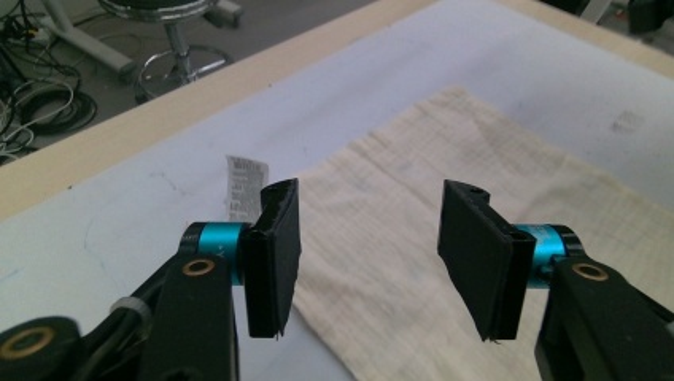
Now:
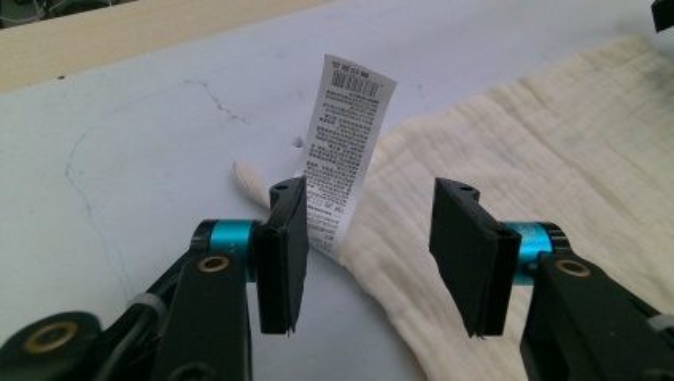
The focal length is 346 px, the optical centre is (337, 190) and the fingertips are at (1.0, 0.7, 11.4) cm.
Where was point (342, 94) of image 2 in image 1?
[242, 172]
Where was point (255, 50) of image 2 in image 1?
[193, 143]
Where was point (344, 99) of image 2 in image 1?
[243, 174]
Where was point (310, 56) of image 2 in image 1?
[231, 141]
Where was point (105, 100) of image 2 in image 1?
[101, 197]
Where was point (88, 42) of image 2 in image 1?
[80, 157]
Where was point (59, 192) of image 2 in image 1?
[83, 259]
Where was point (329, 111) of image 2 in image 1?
[237, 183]
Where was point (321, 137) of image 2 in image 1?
[235, 198]
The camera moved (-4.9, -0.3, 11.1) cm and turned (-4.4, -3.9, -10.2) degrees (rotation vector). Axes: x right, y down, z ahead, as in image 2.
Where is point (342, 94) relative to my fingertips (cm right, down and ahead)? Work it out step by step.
In image 1: (242, 172)
Lens distortion: small
With the camera's turn undone = (242, 172) rotated by (4.4, 3.9, 10.2) degrees = (273, 131)
Parallax in x = 273 - 342 = -69 px
Pixels from centre = 273 - 337 = -64 px
Depth = (focal length * move right - pixels from centre * move ahead) / parallax = (346 * (-4.9) - (-64) * 11.1) / (-69) = (-1695.4 - (-710.4)) / (-69) = -985 / (-69) = 14.3 cm
Right of the camera = (x - centre x) * depth / focal length = (342 - 337) * 14.3 / 346 = 0.2 cm
Down from the camera = (y - centre y) * depth / focal length = (94 - 190) * 14.3 / 346 = -4.0 cm
From the fingertips = (right, down, depth) - fingertips = (0.2, -4.0, 14.3) - (1.0, 0.7, 11.4) = (-0.8, -4.7, 2.9) cm
If I closed now, would that point be between the fingertips? no
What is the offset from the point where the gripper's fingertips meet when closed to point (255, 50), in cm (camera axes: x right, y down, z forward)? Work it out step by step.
In image 1: (193, 143)
Lens distortion: small
With the camera's turn undone = (193, 143) rotated by (4.4, 3.9, 10.2) degrees = (230, 95)
Parallax in y = 95 - 50 = 45 px
Pixels from centre = 95 - 190 = -95 px
Depth = (focal length * move down - pixels from centre * move ahead) / parallax = (346 * (-0.3) - (-95) * 11.1) / 45 = (-103.8 - (-1054.5)) / 45 = 950.7 / 45 = 21.1 cm
Right of the camera = (x - centre x) * depth / focal length = (255 - 337) * 21.1 / 346 = -5.0 cm
Down from the camera = (y - centre y) * depth / focal length = (50 - 190) * 21.1 / 346 = -8.5 cm
From the fingertips = (right, down, depth) - fingertips = (-5.0, -8.5, 21.1) - (1.0, 0.7, 11.4) = (-6.0, -9.2, 9.7) cm
If I closed now, would that point be between the fingertips? no
